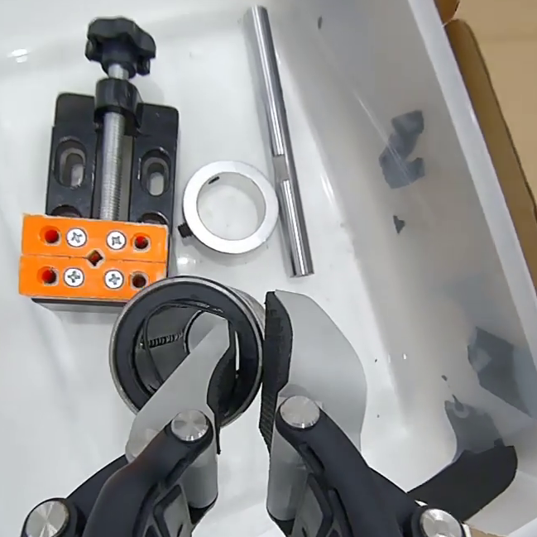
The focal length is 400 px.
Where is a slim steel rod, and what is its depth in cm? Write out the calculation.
Location: (275, 136)
Edge pixels: (255, 5), (302, 276)
Size in pixels = √((302 − 255)² + (276 − 5)²) = 275 px
Physical size ≈ 15.7 cm
Depth = focal length × physical size / size in pixels = 400 × 15.7 / 275 = 22.8 cm
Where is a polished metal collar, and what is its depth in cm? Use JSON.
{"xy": [265, 216], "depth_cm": 21.6}
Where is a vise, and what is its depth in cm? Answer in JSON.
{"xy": [108, 195], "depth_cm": 18.8}
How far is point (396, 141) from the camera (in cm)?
17.3
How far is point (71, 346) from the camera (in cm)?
20.1
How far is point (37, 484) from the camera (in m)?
0.20
